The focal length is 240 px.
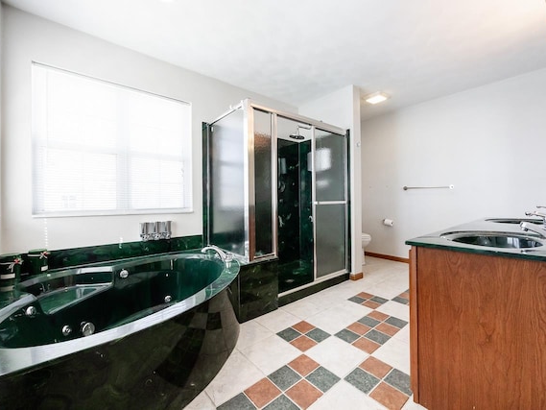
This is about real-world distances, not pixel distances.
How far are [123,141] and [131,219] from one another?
0.75 meters

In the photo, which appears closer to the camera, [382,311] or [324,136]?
[382,311]

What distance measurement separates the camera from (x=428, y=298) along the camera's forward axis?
1149 millimetres

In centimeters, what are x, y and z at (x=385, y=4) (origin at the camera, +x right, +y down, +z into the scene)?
(84, -151, 177)

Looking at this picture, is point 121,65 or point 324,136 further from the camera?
point 324,136

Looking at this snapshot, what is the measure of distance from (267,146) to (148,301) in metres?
1.77

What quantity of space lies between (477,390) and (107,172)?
292cm

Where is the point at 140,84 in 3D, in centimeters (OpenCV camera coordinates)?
(-131, -118, 238)

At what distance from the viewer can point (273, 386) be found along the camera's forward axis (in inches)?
53.5

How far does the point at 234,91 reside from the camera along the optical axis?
119 inches

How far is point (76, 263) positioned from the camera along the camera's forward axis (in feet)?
6.67

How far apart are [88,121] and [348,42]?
247cm

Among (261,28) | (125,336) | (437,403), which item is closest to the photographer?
(125,336)

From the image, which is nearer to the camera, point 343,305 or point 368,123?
point 343,305

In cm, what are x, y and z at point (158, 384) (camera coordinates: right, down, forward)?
(-50, 79, 106)

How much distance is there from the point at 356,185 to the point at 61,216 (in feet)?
10.1

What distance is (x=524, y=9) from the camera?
5.87 feet

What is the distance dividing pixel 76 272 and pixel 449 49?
3.87 meters

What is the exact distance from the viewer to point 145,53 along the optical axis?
2384 mm

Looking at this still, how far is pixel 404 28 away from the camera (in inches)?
79.6

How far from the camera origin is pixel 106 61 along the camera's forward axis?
220 cm

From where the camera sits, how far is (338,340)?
180cm

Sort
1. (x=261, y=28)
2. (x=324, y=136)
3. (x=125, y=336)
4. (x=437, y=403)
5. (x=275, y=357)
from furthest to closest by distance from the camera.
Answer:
(x=324, y=136)
(x=261, y=28)
(x=275, y=357)
(x=437, y=403)
(x=125, y=336)
